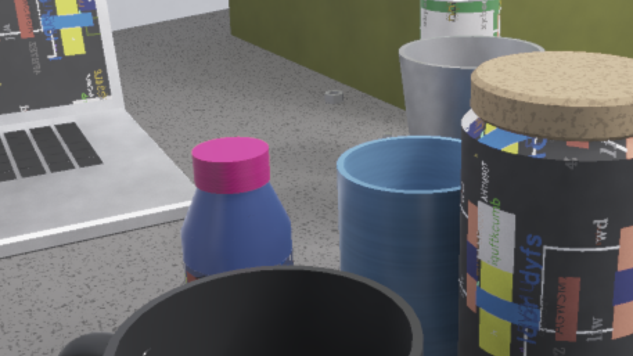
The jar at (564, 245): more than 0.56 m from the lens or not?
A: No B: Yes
A: No

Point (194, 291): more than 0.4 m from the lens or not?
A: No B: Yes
A: No

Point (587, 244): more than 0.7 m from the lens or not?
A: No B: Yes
A: No

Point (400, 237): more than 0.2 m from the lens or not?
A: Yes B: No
A: Yes

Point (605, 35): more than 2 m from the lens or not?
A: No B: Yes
A: No

